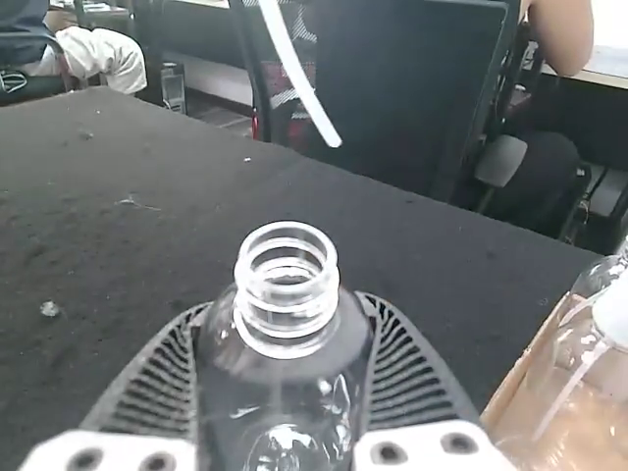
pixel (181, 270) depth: 33 cm
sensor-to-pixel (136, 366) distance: 10 cm
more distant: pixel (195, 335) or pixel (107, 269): pixel (107, 269)
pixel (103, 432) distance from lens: 8 cm
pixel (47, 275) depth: 32 cm
